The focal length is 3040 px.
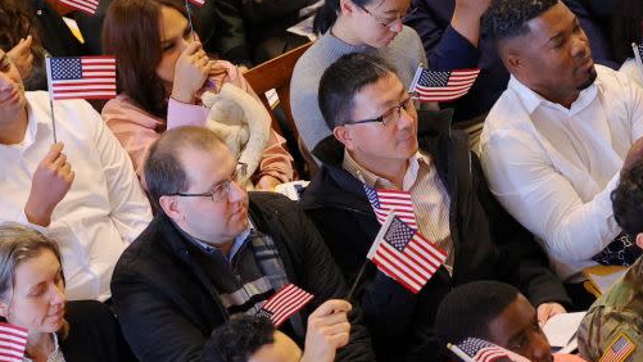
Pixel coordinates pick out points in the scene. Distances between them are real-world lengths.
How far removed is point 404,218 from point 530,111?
2.45 feet

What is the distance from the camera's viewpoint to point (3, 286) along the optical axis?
7.55 m

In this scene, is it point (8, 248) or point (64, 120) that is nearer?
point (8, 248)

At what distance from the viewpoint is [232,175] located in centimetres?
776

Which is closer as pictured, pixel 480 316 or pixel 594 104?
pixel 480 316

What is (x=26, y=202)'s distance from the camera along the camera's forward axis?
8.86 metres

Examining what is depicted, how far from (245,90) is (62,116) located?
0.68 m

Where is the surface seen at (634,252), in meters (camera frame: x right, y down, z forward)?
(0.86, 0.20, 8.40)

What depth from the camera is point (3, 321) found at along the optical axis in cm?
762

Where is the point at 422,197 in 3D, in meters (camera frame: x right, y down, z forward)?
(0.28, 0.04, 8.37)

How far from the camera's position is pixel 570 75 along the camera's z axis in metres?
8.47

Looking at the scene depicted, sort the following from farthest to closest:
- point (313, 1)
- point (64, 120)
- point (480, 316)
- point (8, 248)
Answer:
point (313, 1) > point (64, 120) > point (8, 248) > point (480, 316)

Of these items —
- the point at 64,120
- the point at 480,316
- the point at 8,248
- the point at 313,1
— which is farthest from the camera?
the point at 313,1

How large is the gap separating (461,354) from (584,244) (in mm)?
1996

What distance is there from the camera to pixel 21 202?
896 cm

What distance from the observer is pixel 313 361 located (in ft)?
20.4

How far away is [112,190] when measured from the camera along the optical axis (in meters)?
9.10

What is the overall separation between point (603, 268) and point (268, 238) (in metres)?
1.03

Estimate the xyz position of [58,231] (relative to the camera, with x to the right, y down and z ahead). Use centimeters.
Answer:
(-76, 15, 874)

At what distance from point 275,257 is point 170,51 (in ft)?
5.64

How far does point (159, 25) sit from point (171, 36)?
0.07m

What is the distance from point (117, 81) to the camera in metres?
9.59
